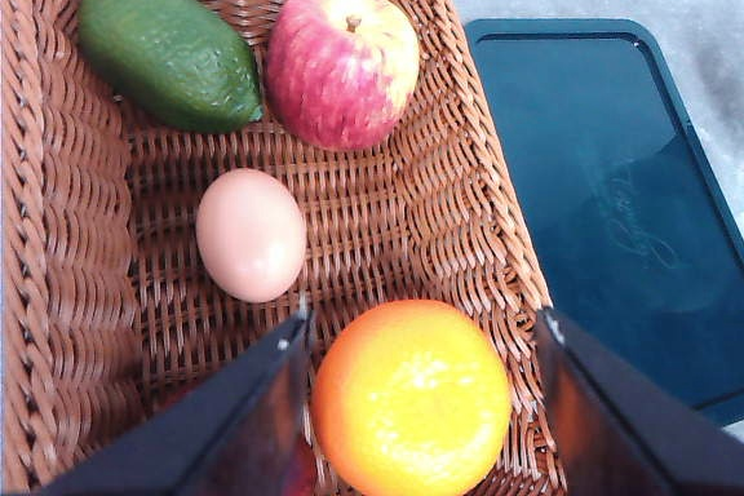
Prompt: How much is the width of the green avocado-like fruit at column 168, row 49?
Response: 5 cm

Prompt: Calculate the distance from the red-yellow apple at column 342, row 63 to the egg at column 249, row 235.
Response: approx 8 cm

